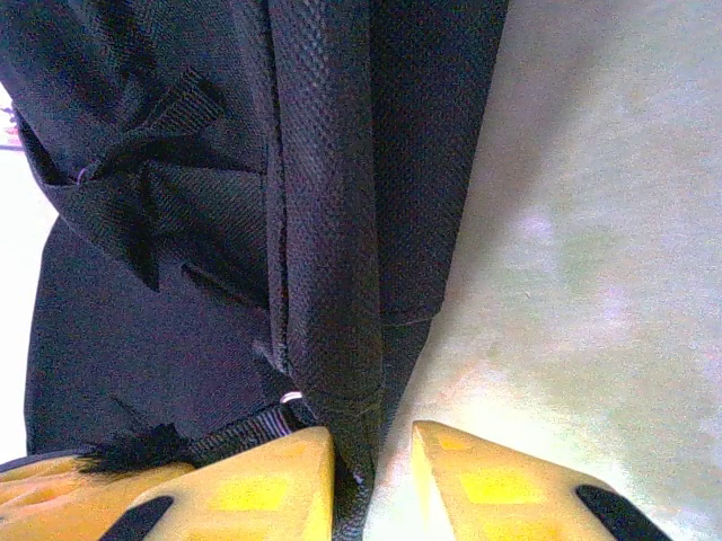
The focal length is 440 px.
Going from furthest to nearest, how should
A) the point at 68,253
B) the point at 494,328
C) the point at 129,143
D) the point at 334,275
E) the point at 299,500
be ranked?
the point at 68,253
the point at 129,143
the point at 494,328
the point at 334,275
the point at 299,500

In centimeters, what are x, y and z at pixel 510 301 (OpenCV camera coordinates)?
(3.4, 0.7, 10.2)

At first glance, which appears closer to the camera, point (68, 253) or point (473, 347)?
point (473, 347)

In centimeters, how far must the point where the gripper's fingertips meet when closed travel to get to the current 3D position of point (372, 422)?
0.4

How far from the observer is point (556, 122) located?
89 millimetres

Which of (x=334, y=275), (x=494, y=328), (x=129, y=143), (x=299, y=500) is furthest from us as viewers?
(x=129, y=143)

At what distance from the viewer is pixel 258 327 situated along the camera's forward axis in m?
0.15

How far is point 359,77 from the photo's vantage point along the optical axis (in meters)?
0.07

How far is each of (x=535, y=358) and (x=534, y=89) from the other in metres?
0.06

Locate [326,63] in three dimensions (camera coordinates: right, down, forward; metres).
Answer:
(-0.006, -0.034, 0.072)

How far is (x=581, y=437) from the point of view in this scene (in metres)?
0.09

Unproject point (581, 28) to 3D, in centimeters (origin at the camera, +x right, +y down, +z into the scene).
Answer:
(4.2, -4.7, 8.4)

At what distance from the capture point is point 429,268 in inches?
4.23

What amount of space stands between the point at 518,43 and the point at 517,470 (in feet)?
0.28

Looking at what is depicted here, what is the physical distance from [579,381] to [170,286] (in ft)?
0.52

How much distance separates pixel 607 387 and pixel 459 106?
66mm

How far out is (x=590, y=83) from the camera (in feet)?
0.27

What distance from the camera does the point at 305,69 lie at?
0.239 feet

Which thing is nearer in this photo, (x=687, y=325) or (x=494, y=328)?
(x=687, y=325)

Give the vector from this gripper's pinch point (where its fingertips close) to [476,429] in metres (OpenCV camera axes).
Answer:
(0.027, 0.005, 0.021)

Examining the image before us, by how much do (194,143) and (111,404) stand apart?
0.16m

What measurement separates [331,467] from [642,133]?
0.279ft

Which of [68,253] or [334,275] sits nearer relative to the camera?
[334,275]

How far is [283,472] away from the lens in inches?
2.75

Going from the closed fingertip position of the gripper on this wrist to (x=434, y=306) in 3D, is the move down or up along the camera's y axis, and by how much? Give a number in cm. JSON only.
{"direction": "up", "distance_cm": 2.8}

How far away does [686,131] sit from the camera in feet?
0.24

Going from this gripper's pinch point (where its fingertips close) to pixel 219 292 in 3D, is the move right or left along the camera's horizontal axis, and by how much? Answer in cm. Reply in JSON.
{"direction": "left", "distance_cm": 5.5}
